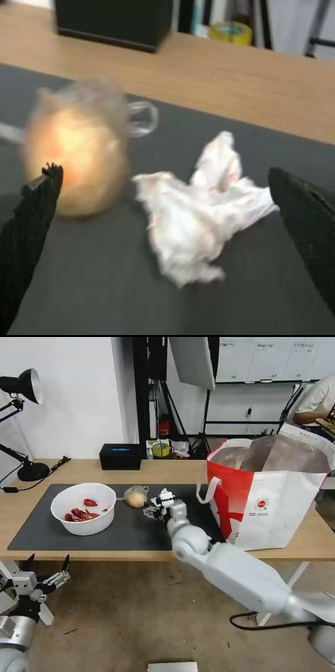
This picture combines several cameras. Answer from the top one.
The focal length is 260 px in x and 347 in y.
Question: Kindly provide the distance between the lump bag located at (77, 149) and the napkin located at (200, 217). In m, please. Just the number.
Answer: 0.093

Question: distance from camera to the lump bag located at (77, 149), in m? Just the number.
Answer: 0.178

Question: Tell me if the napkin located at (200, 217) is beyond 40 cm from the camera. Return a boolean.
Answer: false

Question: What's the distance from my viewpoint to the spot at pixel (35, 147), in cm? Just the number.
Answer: 18.0

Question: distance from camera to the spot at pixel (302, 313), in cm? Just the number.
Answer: 16.1

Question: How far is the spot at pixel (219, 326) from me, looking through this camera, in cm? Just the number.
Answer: 14.9

